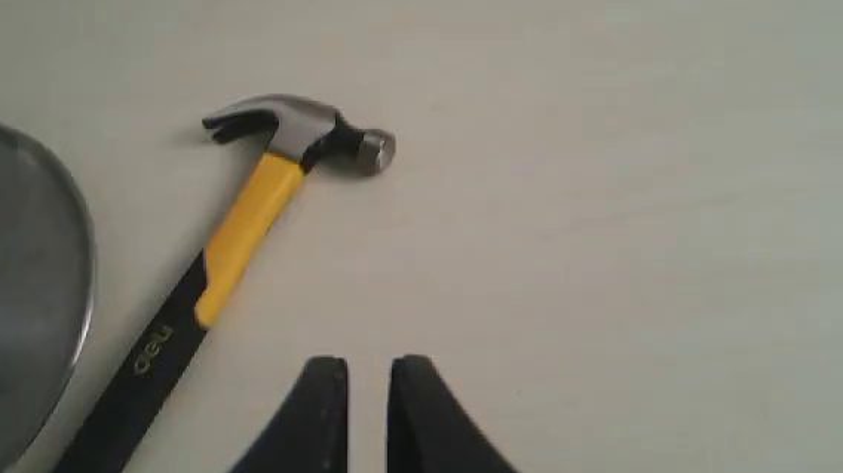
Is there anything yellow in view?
Yes, there is something yellow in view.
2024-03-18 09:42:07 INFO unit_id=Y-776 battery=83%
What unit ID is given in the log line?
Y-776
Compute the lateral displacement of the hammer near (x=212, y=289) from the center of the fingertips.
That's 77 mm to the left.
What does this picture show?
A claw hammer with a black and yellow handle lies on a pale surface, with part of a round grey object at the left and two dark gripper fingers at the bottom.
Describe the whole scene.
A claw hammer with a yellow and black handle rests on a plain, light-coloured surface, its metal head toward the top. Part of a round, dark grey object with a shiny rim comes in from the left edge. Two dark gripper fingers reach in from the bottom, and the right side of the surface is empty.
